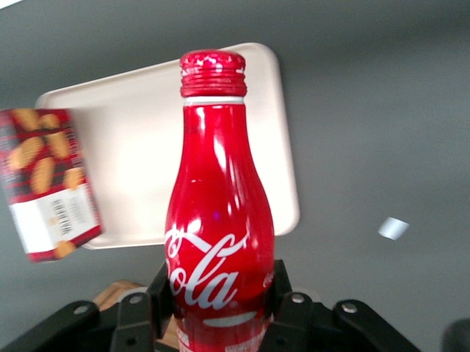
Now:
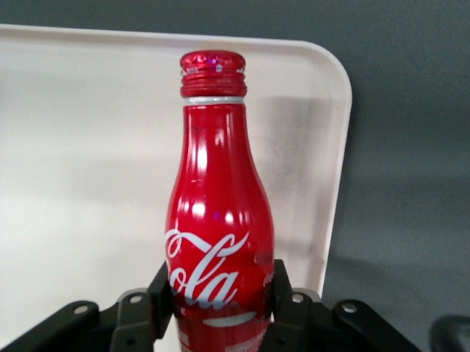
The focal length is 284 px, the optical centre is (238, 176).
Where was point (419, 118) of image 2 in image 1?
[322, 62]
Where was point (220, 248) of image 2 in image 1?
moved
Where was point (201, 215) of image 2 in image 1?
moved
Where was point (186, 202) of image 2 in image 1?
moved
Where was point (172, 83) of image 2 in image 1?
hidden
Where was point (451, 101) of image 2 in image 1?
[334, 49]
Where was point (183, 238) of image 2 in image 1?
moved
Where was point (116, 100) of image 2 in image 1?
[173, 97]
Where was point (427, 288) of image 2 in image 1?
[348, 145]
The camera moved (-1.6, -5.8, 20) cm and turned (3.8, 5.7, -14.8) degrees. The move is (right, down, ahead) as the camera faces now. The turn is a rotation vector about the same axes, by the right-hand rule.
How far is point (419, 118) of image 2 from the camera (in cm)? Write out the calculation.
Same point in image 1: (322, 62)
Lens distortion: small
With the camera's turn undone = (322, 62) rotated by (-3.8, -5.7, 14.8) degrees = (313, 106)
Shift in x = 313 − 419 = -106 px
Pixels from centre = 313 − 238 = 75 px
Depth = (focal length × move right − pixels from centre × move ahead) ÷ shift = (284 × (-1.6) − 75 × 20) ÷ (-106) = (-454.4 − 1500) ÷ (-106) = -1954.4 ÷ (-106) = 18.4 cm
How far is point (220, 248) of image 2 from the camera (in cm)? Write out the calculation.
Same point in image 1: it moved, so can't triangulate
Depth by eye ≈ 10.2 cm
